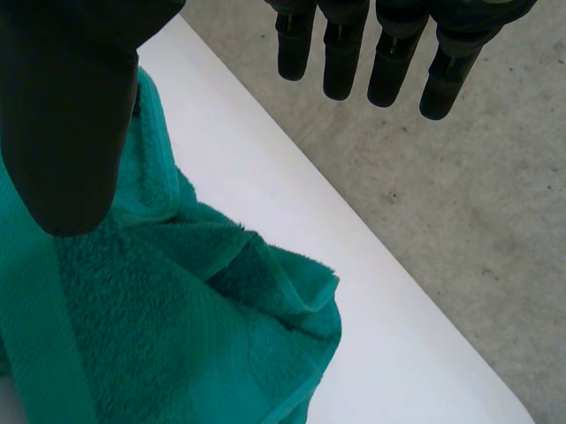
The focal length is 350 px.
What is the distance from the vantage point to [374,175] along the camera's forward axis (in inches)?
25.71

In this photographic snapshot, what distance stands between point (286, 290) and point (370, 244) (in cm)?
42.1

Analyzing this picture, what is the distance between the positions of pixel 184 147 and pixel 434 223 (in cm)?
44.9

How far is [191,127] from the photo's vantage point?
46.1cm

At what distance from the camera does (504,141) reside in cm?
55.5

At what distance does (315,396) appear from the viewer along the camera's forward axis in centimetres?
26.7

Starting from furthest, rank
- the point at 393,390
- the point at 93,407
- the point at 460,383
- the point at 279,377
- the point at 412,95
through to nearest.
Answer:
the point at 412,95, the point at 460,383, the point at 393,390, the point at 279,377, the point at 93,407

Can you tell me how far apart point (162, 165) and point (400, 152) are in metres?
0.501

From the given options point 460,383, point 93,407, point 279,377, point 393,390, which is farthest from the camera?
point 460,383

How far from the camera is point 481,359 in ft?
1.955

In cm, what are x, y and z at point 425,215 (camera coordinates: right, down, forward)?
(26.1, 1.2, 62.2)

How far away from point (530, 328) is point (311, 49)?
2.050 ft

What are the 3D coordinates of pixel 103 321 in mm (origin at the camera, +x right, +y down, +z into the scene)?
(-72, 46, 142)

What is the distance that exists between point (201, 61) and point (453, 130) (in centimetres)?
48.1

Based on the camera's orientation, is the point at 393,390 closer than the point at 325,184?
Yes

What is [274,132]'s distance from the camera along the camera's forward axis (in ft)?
2.198

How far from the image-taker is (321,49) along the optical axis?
66.5 cm

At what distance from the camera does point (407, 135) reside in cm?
61.8

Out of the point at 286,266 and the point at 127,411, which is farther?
the point at 286,266

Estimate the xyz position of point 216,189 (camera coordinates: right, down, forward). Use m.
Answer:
(-0.074, -0.023, 0.407)

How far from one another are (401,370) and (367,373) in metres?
0.073

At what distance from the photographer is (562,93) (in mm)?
515
